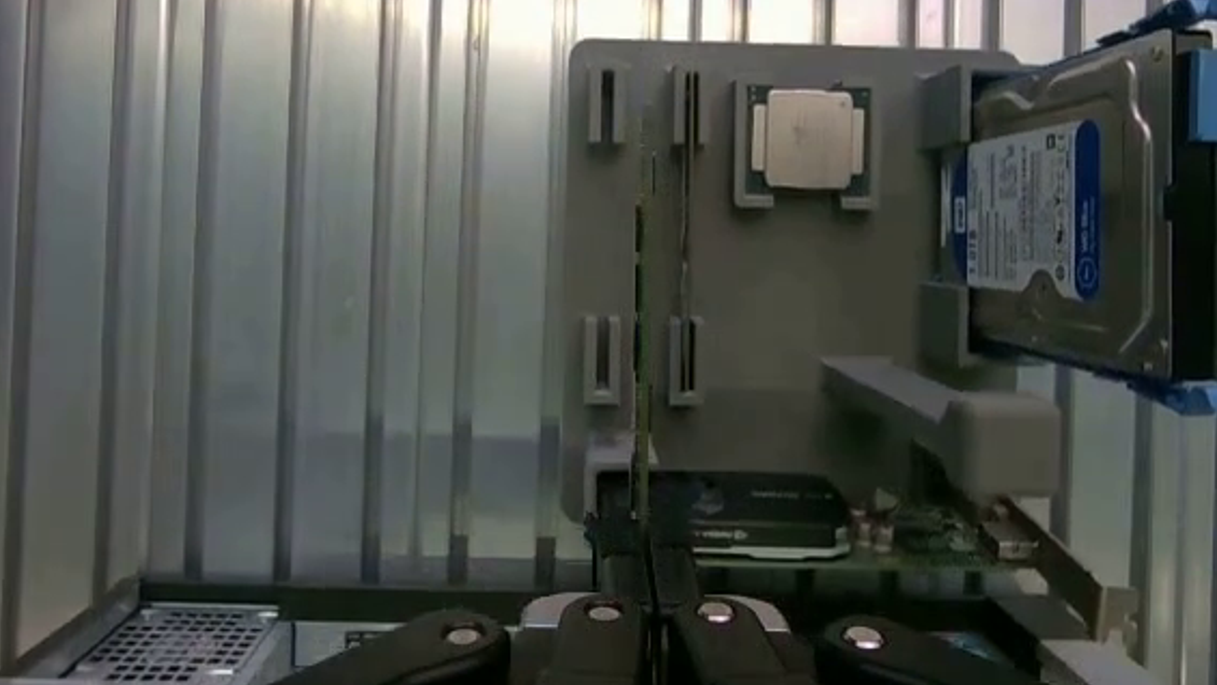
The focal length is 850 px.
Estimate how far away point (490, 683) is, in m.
0.097
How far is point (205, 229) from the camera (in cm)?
38.1
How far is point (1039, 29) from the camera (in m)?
0.397
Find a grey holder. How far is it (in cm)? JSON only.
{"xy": [996, 442], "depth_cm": 24.6}
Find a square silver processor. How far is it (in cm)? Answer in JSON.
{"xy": [808, 121], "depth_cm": 37.0}
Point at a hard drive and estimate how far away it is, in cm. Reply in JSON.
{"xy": [1090, 244], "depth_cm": 27.2}
